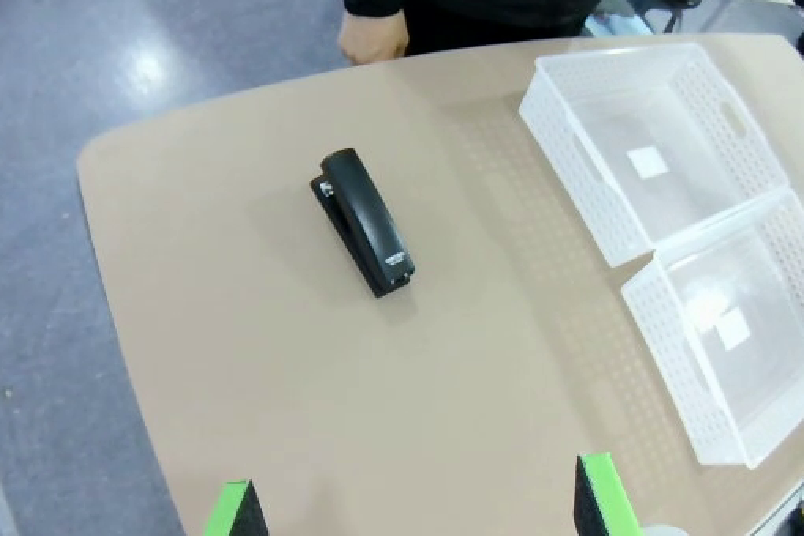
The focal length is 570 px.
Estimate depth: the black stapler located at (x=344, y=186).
436 mm

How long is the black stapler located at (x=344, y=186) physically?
116 mm

